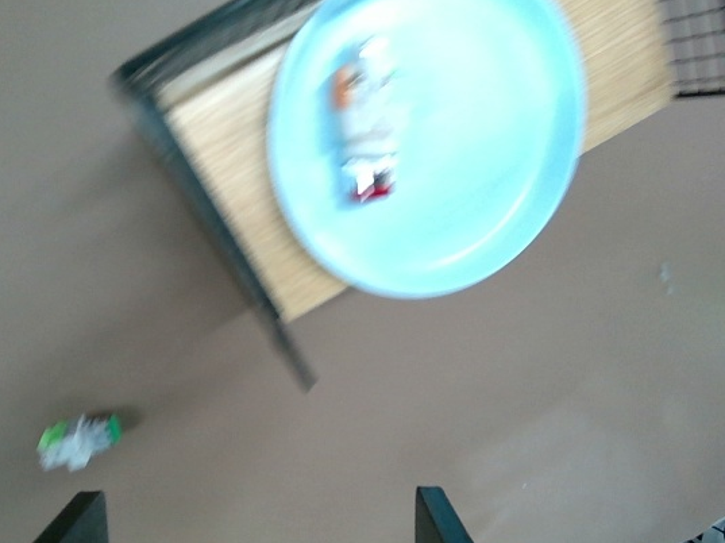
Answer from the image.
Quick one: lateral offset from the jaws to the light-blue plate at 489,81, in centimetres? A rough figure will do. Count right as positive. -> +12
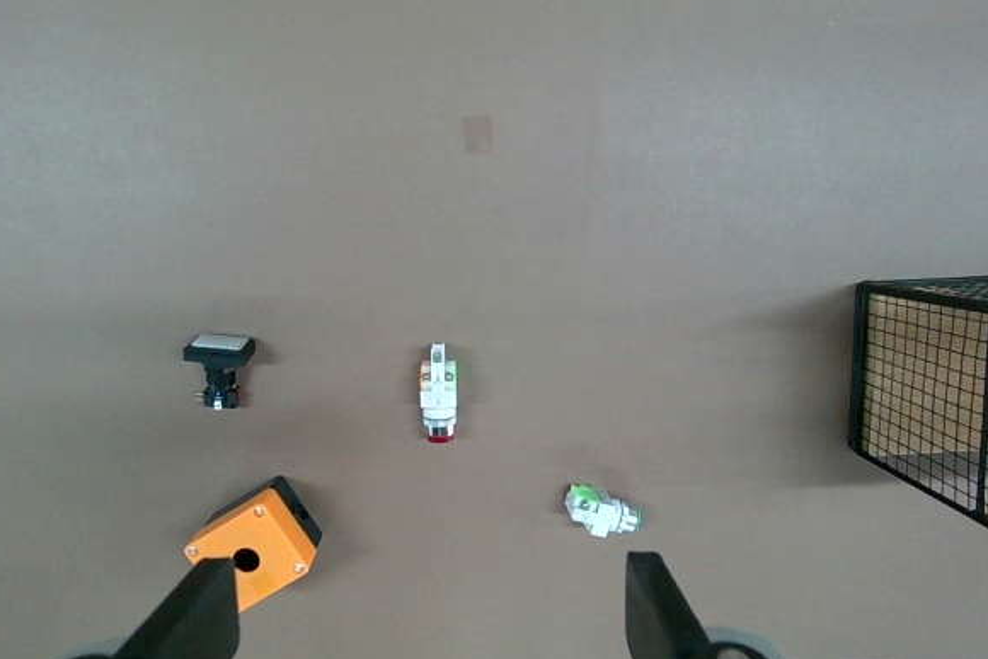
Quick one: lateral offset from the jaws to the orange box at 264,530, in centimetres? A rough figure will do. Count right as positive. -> -16
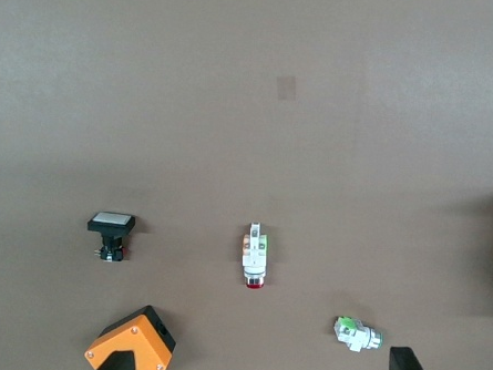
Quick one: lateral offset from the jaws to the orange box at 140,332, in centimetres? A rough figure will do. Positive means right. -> -18
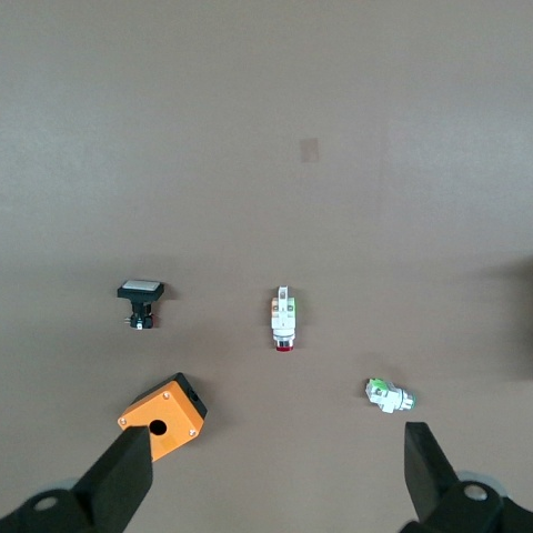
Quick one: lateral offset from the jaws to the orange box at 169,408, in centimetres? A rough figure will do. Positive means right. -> -16
